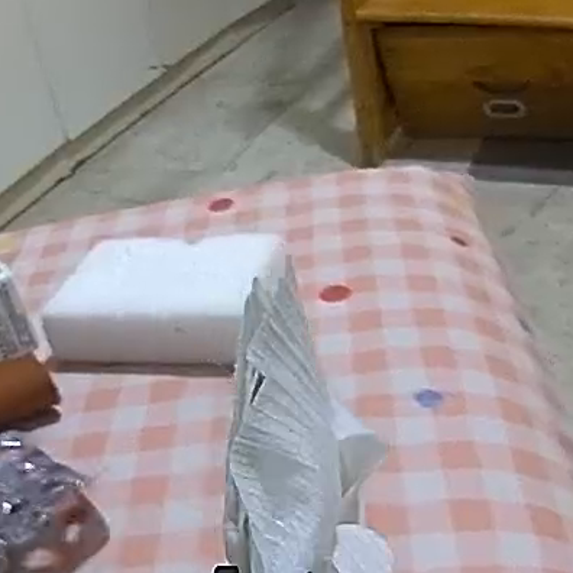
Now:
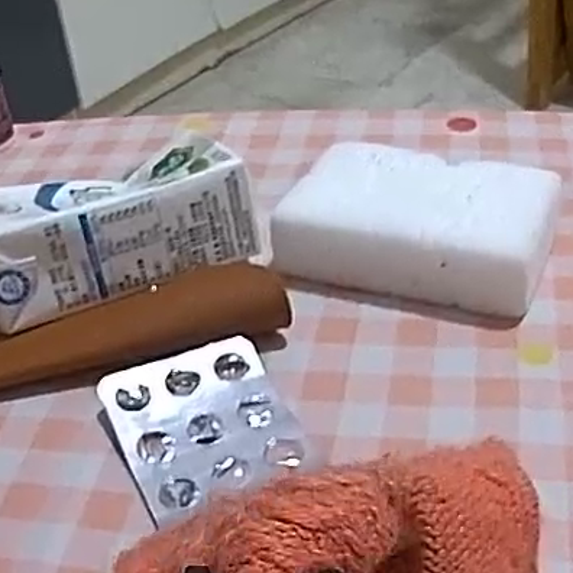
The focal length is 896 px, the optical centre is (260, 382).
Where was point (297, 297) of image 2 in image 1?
[67, 378]
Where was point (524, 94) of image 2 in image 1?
[358, 155]
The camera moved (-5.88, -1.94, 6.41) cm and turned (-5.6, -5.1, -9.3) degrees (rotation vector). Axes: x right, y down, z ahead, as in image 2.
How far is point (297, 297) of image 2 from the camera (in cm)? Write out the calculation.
Same point in image 1: (67, 378)
Lens distortion: small
Corrected for the turn = (67, 378) rotated by (5.6, 5.1, 9.3) degrees = (158, 267)
Parallax in x = 158 - 297 = -139 px
Pixels from centre = 158 - 260 = -102 px
Depth = (focal length * move right - pixels from centre * move ahead) / parallax = (896 * (-5.88) - (-102) * 6.41) / (-139) = (-5268.48 - (-653.82)) / (-139) = -4614.66 / (-139) = 33.2 cm
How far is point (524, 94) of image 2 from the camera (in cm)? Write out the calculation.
Same point in image 1: (358, 155)
Lens distortion: too large to triangulate
Depth by eye ≈ 140.4 cm
